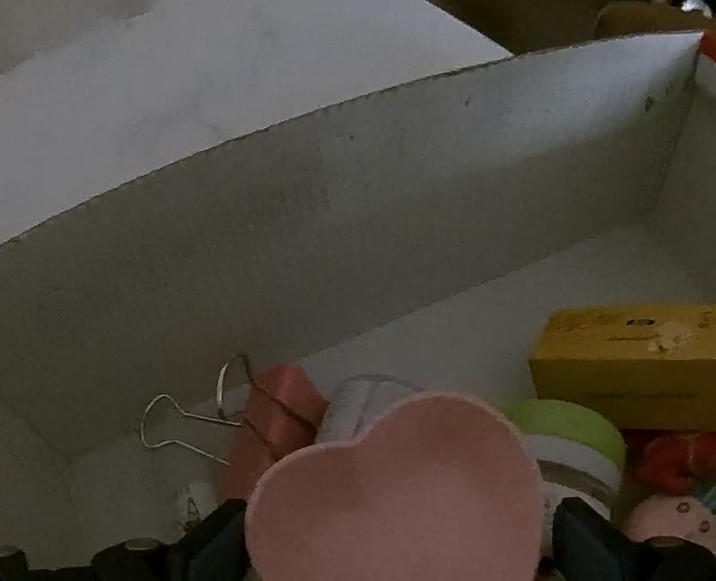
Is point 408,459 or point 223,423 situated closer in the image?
point 408,459

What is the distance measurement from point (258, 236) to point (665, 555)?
14.9 cm

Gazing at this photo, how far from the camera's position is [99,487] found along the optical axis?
220 mm

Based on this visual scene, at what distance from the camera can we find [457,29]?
0.397 meters

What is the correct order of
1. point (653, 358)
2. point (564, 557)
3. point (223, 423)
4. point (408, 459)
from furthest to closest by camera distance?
point (223, 423)
point (653, 358)
point (408, 459)
point (564, 557)

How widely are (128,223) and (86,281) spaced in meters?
0.023

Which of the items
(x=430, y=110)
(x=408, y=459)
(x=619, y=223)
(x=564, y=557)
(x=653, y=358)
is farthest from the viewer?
(x=619, y=223)

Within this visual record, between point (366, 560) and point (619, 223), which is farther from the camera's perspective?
point (619, 223)

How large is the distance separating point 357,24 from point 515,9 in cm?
163.9

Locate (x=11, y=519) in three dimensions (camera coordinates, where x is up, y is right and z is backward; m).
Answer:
(-0.061, -0.099, -0.152)

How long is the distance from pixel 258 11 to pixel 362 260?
0.282 m

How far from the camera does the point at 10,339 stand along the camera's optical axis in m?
0.176

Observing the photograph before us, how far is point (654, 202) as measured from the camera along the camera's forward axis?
0.252 metres

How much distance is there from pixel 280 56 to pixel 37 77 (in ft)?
0.599

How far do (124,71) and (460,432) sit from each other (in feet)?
1.167

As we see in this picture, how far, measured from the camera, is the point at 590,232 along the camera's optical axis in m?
0.273

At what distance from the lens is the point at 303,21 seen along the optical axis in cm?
40.8

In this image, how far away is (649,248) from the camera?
26.4 cm

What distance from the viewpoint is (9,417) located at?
187 mm

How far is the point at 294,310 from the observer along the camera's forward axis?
229 millimetres

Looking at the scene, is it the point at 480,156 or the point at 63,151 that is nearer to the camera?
the point at 480,156

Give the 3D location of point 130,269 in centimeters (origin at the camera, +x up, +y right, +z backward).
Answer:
(0.7, -6.8, -18.3)

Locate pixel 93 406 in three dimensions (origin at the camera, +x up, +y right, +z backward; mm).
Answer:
(-40, -96, -213)
